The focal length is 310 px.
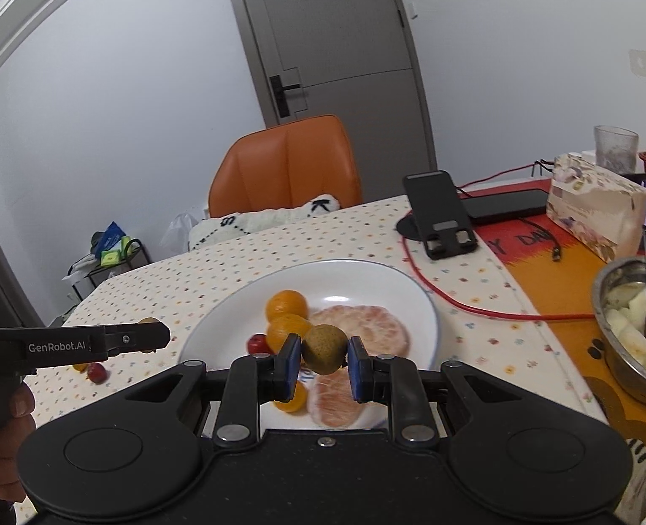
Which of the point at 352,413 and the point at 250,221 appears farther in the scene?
the point at 250,221

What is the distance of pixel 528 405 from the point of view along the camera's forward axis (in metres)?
0.057

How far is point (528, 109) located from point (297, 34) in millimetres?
1204

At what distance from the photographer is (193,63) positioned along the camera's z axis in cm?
136.1

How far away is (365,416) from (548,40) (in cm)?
93.7

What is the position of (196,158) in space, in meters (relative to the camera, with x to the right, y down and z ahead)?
(-0.716, -0.589, 1.623)

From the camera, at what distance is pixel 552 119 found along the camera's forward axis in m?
0.641

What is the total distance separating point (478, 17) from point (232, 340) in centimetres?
120.1

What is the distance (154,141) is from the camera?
1.547 meters

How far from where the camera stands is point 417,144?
5.392 feet

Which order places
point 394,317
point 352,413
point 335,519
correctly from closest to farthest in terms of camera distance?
point 335,519, point 352,413, point 394,317

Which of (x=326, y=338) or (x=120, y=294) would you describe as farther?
(x=120, y=294)

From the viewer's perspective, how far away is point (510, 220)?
372mm

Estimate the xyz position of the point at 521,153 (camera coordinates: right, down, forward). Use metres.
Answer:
(0.661, -0.367, 0.858)

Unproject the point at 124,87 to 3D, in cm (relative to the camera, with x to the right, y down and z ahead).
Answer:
(-116.2, -103.0, 136.2)

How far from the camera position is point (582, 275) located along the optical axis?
241mm

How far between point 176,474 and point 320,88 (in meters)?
1.723

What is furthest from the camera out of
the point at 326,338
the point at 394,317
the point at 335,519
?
the point at 394,317

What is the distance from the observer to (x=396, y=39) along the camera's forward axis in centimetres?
135.2

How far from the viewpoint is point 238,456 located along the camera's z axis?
0.162ft

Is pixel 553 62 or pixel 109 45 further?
pixel 109 45

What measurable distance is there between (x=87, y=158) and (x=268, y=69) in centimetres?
128.3

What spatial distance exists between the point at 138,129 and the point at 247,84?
69.8cm
